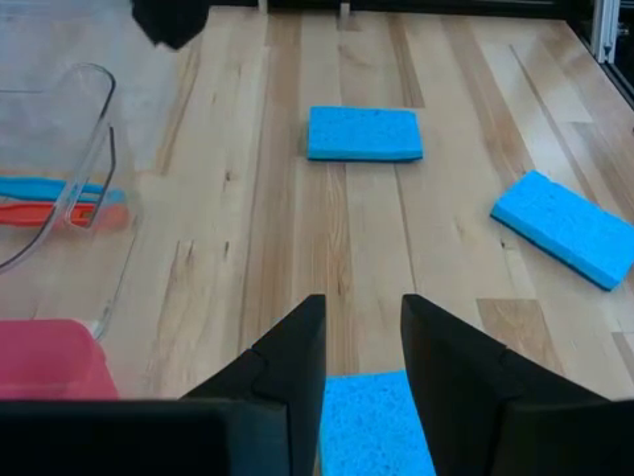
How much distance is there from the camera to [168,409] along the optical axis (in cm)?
3.5

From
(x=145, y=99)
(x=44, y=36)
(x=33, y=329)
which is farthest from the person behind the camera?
(x=44, y=36)

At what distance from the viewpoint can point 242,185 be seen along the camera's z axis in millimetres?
355

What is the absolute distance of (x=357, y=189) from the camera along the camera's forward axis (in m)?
0.355

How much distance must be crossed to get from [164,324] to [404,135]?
25.1 cm

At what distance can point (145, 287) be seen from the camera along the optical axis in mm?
293

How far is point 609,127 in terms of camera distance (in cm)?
41.9

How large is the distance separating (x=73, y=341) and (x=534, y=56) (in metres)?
0.548

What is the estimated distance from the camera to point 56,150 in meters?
0.345

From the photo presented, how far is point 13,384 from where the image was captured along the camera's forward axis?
24.8 cm

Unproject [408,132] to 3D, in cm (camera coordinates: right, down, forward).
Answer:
(8.2, -9.4, 38.1)

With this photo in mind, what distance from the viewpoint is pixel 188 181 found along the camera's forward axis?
1.169 ft

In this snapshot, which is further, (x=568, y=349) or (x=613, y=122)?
(x=613, y=122)

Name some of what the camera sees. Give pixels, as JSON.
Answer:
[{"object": "clear tray", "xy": [89, 146]}]

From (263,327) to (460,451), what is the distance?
8.46 inches

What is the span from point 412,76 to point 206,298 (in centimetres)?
33.2

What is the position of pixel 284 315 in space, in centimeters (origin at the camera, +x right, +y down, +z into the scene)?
(-2.1, 5.1, 28.3)

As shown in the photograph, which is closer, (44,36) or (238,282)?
(238,282)
